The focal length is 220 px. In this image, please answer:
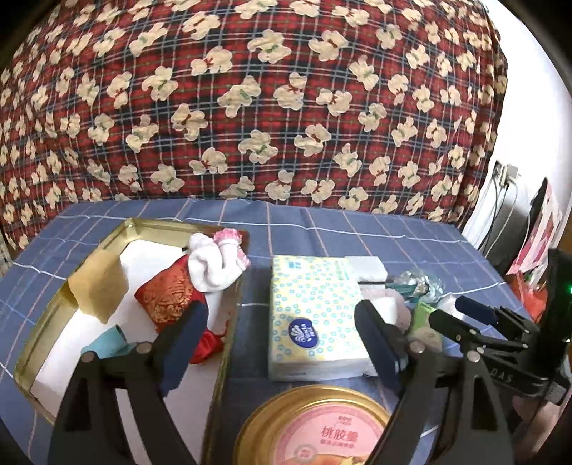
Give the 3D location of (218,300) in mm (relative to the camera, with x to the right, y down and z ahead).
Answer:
(-70, 63, 236)

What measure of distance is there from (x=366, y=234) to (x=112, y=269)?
0.440 meters

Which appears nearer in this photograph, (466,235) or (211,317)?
(211,317)

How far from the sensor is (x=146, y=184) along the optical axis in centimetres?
40.5

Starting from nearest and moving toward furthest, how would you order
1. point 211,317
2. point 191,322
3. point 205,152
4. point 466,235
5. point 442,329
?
point 191,322 → point 442,329 → point 211,317 → point 205,152 → point 466,235

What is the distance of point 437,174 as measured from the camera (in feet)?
1.544

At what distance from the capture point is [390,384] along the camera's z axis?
63mm

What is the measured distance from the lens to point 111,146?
325mm

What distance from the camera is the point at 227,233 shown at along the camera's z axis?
253mm

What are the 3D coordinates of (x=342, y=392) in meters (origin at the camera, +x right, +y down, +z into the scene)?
(0.045, 0.107, 0.127)

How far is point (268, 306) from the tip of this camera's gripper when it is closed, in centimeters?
12.3

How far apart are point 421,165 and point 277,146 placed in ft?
1.251

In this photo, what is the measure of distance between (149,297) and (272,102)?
1.220 ft

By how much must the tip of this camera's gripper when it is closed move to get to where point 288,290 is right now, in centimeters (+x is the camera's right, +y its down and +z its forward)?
(0.8, 0.7, 6.7)

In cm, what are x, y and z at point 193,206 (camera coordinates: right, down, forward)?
(-17.8, -7.8, 42.2)

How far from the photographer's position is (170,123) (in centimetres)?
33.0

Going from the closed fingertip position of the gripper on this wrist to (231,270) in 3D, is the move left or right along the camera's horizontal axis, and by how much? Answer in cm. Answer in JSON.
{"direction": "left", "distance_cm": 4.5}

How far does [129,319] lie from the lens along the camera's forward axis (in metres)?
0.187

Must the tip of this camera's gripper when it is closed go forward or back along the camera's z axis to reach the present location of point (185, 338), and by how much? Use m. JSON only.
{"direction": "back", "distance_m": 0.048}

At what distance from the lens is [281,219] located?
16.67 inches

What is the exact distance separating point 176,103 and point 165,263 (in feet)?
0.949

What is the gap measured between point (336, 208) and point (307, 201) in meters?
0.080

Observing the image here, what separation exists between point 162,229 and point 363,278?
0.285 meters

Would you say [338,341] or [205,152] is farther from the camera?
[205,152]

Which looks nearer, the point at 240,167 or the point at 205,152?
the point at 205,152

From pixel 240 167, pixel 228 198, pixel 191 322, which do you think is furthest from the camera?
pixel 228 198

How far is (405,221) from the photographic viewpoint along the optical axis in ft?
1.698
